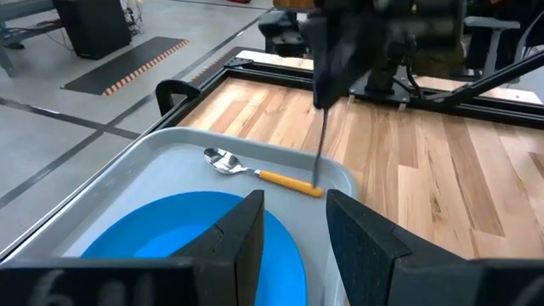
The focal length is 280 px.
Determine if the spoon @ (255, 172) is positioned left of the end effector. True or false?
true
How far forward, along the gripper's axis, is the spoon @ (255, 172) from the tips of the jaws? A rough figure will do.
roughly 301 millimetres
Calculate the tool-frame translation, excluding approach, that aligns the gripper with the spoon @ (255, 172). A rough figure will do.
40 millimetres left and 118 millimetres down
